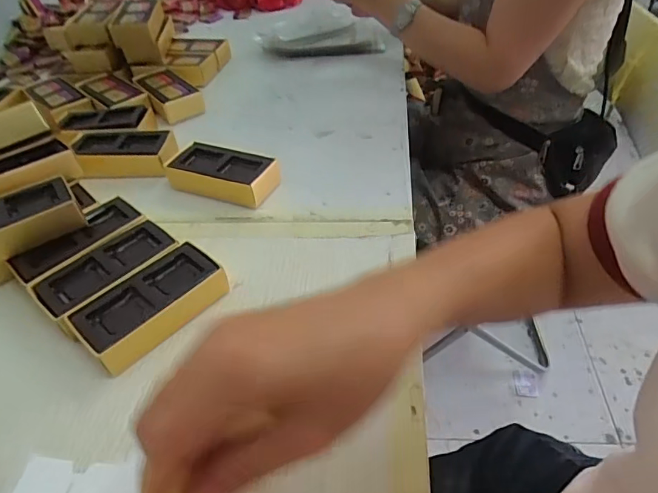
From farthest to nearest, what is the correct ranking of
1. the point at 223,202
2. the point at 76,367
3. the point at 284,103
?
1. the point at 284,103
2. the point at 223,202
3. the point at 76,367

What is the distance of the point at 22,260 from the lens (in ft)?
1.434

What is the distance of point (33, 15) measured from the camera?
940mm

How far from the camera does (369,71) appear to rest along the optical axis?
73.7cm

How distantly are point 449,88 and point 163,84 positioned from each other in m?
0.513

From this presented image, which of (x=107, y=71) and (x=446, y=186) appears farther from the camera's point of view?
(x=446, y=186)

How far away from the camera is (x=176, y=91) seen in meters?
0.678

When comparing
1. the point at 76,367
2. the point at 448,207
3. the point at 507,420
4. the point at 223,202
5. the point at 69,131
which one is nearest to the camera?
the point at 76,367

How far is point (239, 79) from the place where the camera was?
2.480ft

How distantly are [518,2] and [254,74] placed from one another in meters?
0.397

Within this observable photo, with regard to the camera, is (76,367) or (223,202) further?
(223,202)

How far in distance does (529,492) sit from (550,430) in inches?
28.81

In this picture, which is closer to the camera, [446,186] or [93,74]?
[93,74]

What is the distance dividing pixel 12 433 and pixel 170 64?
56.2cm

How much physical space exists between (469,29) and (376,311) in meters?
0.592

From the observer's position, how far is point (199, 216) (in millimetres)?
519

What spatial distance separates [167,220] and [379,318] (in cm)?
37.7

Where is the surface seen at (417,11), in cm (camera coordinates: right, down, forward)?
(12.8, -33.9, 68.0)

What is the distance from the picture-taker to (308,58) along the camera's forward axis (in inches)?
31.68

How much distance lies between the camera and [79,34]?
2.411 ft

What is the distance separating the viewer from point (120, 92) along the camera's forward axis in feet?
2.223

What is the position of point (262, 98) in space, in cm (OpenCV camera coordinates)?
(-9.7, -21.9, 71.2)

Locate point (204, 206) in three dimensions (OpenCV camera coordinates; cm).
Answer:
(-13.6, -4.4, 53.4)
